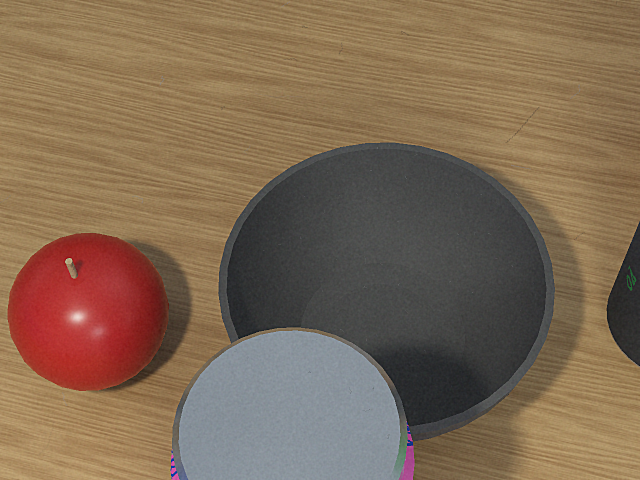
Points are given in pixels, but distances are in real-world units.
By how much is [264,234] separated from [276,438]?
155mm

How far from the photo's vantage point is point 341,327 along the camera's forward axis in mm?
454

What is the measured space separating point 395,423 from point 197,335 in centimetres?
17.4

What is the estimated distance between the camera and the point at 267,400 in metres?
0.302

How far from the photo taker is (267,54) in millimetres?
533

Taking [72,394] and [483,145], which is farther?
[483,145]

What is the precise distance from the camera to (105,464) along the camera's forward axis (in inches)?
16.94

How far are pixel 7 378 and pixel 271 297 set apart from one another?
109 mm

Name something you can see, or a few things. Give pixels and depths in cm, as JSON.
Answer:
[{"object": "bowl", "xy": [398, 273], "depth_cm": 46.5}]

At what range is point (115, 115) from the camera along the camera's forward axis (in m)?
0.516

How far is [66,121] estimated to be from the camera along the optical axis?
51.5 centimetres

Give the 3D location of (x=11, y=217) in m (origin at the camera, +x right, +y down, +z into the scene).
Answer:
(-0.132, -0.010, 0.489)

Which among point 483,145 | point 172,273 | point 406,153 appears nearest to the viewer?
point 406,153

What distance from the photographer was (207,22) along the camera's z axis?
21.42 inches

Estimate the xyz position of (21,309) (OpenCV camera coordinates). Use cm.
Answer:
(-10.7, 2.5, 41.2)

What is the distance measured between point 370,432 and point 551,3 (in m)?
0.313

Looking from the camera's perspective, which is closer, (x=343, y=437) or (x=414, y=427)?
(x=343, y=437)

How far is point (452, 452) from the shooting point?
1.411 feet
